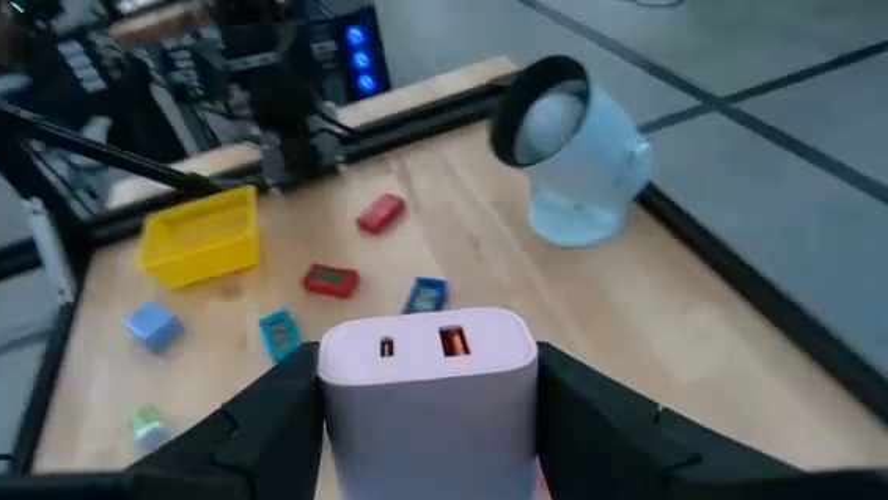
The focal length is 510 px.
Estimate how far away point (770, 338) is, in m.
0.436
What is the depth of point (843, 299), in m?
1.380
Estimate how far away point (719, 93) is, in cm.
215.9
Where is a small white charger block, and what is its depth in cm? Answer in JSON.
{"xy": [428, 376], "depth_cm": 8.6}
